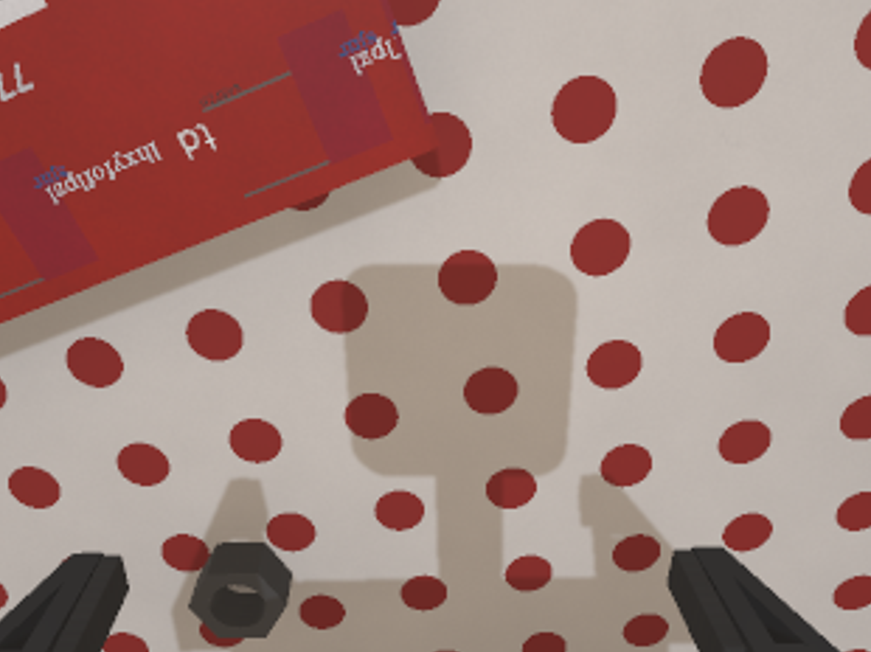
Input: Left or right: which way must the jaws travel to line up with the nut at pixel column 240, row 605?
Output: Pretty sure it's left.
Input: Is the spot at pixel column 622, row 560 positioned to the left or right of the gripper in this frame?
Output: Right, I think.
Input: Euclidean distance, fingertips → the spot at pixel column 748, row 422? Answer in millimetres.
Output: Approximately 97 mm.
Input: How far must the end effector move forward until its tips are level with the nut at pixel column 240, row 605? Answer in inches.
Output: Estimated 2.1 in.
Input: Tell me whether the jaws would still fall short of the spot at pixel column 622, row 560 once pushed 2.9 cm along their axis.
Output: yes
